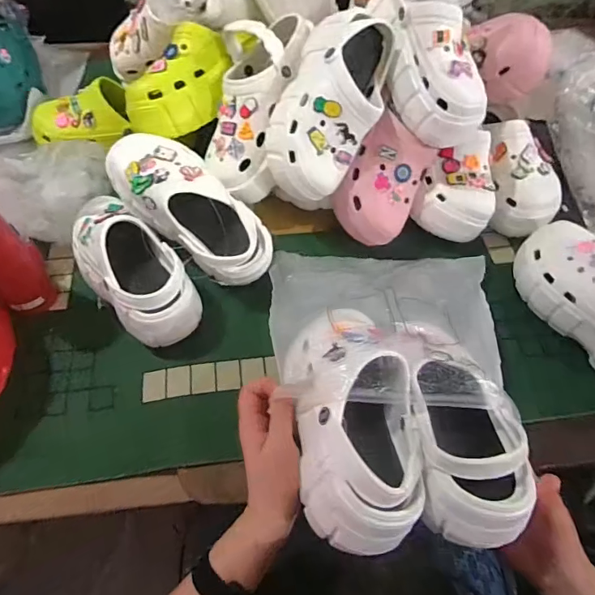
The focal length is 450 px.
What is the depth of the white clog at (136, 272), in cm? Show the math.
Edge pixels: (81, 208), (189, 336)
Real span ≈ 22.0 cm
Span in pixels = √((189 − 81)² + (336 − 208)²) = 167 px
Distance from the camera = focal length × real span / span in pixels = 450 × 22.0 / 167 = 59.3 cm
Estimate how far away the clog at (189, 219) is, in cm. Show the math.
Edge pixels: (115, 142), (267, 269)
Real span ≈ 26.5 cm
Span in pixels = √((267 − 115)² + (269 − 142)²) = 198 px
Distance from the camera = focal length × real span / span in pixels = 450 × 26.5 / 198 = 60.2 cm
